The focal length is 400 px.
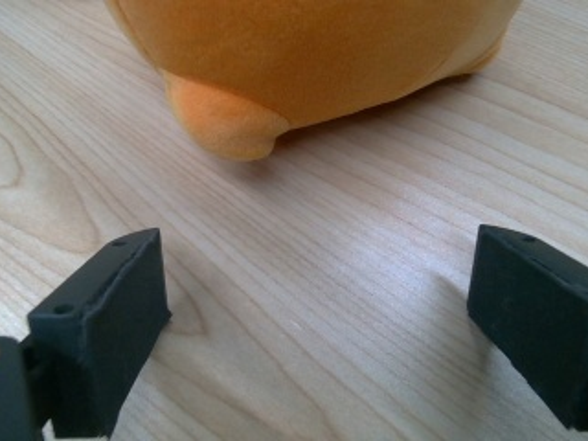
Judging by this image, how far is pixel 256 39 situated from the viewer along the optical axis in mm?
81

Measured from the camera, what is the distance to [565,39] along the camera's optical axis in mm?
161

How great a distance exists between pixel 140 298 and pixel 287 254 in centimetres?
4.7

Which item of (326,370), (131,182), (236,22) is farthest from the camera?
(131,182)

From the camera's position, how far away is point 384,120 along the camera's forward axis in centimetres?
13.8

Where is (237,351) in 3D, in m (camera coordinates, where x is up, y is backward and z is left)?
(-0.033, -0.100, 0.014)

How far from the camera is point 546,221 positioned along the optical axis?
121mm

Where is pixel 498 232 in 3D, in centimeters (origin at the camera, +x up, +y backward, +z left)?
(-0.2, -8.3, -4.2)

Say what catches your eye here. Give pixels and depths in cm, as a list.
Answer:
- plush toy (309, 63): 8.9 cm

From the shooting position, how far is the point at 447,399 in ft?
0.314

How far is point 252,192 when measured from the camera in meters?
0.123

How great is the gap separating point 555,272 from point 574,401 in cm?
2.0

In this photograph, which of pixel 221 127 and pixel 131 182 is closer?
pixel 221 127

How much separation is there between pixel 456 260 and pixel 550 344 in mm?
47

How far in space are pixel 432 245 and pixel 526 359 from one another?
4.6cm

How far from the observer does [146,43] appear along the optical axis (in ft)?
0.288

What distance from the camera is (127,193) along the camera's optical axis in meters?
0.121

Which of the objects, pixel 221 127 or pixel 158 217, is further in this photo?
pixel 158 217
